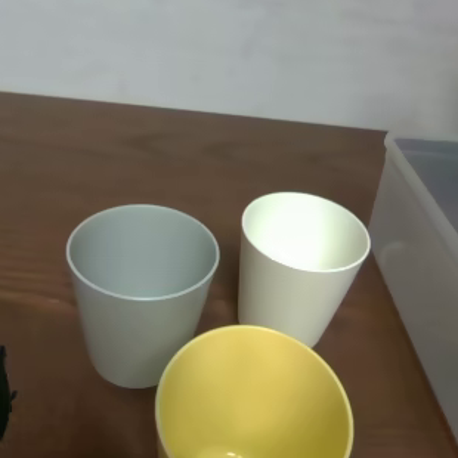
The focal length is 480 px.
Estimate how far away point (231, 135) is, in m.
0.566
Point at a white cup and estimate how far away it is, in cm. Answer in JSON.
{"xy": [305, 237], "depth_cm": 32.1}
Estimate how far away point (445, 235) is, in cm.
27.0
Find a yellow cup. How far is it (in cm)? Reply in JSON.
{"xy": [251, 404], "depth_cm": 22.7}
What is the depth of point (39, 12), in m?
0.532
